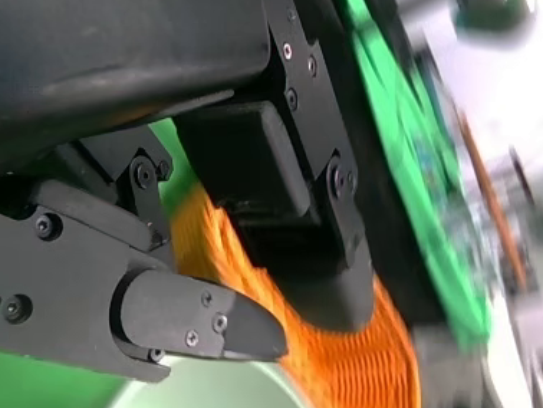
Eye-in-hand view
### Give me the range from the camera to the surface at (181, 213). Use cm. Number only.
39.0

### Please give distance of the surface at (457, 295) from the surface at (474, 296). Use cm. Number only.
6.7

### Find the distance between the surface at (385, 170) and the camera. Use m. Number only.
0.952

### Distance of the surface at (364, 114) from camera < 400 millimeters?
No.

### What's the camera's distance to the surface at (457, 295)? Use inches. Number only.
41.3

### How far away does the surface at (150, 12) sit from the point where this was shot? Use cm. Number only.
7.7

